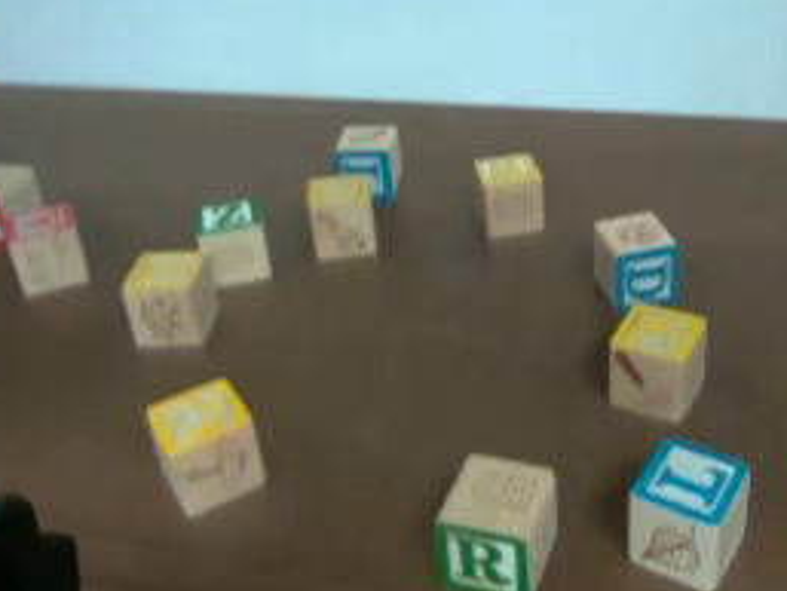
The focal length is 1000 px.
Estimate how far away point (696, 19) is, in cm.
61.1
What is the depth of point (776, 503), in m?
0.349
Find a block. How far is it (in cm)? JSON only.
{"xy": [690, 491], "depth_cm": 31.3}
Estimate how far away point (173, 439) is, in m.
0.344
